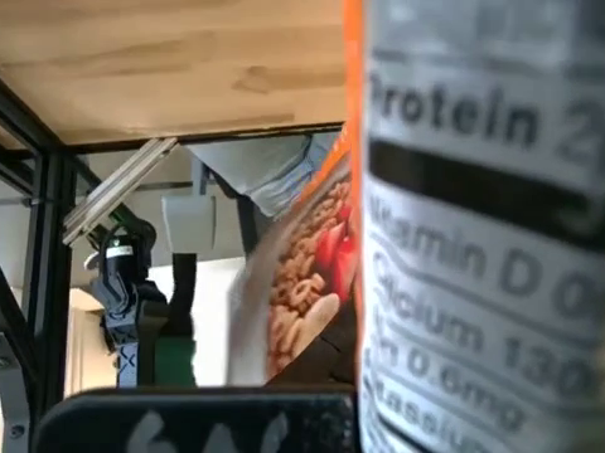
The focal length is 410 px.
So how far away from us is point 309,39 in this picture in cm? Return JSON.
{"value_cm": 34.5}
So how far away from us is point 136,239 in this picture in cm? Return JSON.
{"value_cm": 65.8}
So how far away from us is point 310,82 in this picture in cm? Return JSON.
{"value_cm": 39.7}
